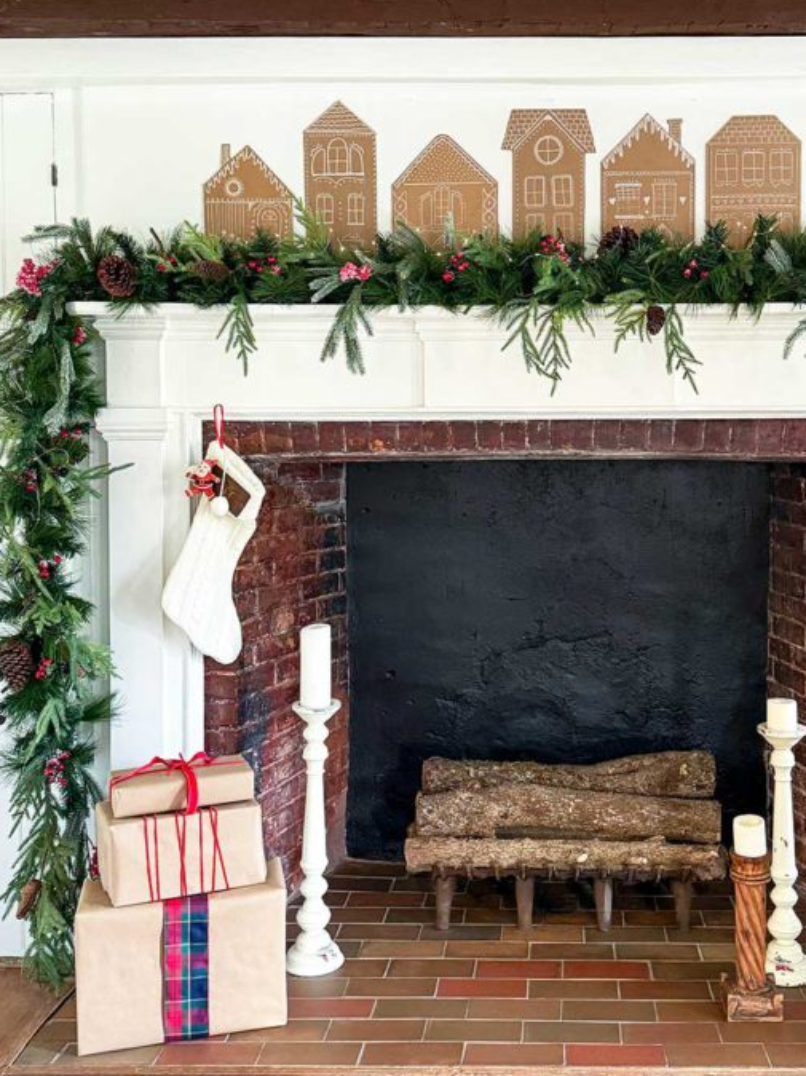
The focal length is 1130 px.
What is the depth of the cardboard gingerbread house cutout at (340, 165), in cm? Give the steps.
Endpoints: (339, 102), (341, 242)
Actual size ≈ 37.3 cm
Size in pixels = √((341 − 339)² + (242 − 102)²) = 140 px
Distance = focal length × actual size / size in pixels = 1130 × 37.3 / 140 = 301.1 cm
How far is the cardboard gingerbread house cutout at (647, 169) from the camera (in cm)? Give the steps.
Endpoints: (646, 116), (646, 230)
Actual size ≈ 30.3 cm
Size in pixels = 230 − 116 = 114 px
Distance = focal length × actual size / size in pixels = 1130 × 30.3 / 114 = 300.3 cm
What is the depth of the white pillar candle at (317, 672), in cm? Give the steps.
Endpoints: (315, 623), (315, 712)
Actual size ≈ 22.9 cm
Size in pixels = 712 − 623 = 89 px
Distance = focal length × actual size / size in pixels = 1130 × 22.9 / 89 = 290.8 cm
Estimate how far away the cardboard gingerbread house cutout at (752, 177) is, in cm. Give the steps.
Endpoints: (740, 116), (740, 239)
Actual size ≈ 32.6 cm
Size in pixels = 239 − 116 = 123 px
Distance = focal length × actual size / size in pixels = 1130 × 32.6 / 123 = 299.5 cm
